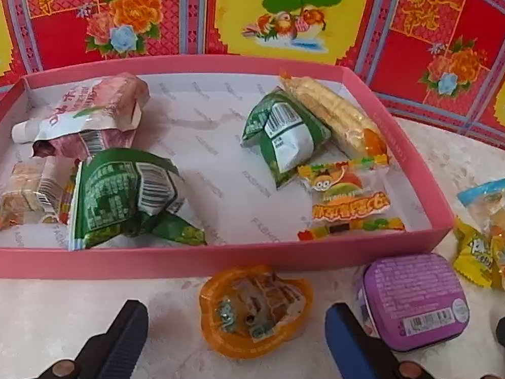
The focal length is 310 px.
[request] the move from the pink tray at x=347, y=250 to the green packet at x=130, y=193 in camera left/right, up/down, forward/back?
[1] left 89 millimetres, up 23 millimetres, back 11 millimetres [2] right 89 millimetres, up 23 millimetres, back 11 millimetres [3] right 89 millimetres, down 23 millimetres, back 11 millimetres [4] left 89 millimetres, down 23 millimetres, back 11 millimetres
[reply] 1
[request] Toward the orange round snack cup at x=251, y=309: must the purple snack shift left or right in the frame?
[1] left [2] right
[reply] 1
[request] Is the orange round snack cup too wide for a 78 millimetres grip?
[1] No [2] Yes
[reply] 1
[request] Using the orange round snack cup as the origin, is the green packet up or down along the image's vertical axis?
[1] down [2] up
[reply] 2
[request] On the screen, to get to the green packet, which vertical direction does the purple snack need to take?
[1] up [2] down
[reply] 1
